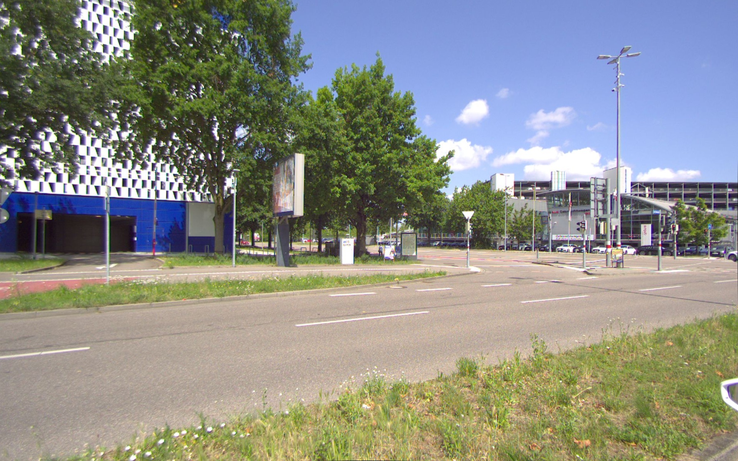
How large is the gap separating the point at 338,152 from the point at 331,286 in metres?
15.8

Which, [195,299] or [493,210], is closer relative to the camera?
[195,299]

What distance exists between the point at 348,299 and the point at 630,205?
73.1 meters

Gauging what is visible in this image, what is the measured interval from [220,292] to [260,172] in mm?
13767

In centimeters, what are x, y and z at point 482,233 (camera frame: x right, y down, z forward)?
(2123, 10, 7263)

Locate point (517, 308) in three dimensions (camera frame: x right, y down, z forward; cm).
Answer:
(327, 162, 849)

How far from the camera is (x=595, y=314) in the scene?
24.9 ft

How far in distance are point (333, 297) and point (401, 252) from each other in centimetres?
2276

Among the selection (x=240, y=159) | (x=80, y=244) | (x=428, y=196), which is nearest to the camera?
(x=240, y=159)

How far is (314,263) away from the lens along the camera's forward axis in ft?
67.8

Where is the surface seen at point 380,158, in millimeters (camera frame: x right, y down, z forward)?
(630, -5105, 26723)

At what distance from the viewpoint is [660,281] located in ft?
48.5

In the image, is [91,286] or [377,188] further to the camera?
[377,188]

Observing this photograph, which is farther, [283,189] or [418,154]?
[418,154]

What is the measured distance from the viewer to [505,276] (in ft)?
55.0

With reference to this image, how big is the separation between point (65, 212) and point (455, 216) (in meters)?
55.4

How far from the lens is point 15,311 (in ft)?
24.6

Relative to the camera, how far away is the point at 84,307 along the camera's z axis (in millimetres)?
8162

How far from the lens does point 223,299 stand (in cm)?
960

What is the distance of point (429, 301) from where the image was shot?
9244 millimetres

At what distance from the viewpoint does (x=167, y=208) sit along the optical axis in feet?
112

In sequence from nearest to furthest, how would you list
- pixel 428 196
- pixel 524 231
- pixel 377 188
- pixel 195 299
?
1. pixel 195 299
2. pixel 428 196
3. pixel 377 188
4. pixel 524 231

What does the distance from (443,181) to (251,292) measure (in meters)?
23.8
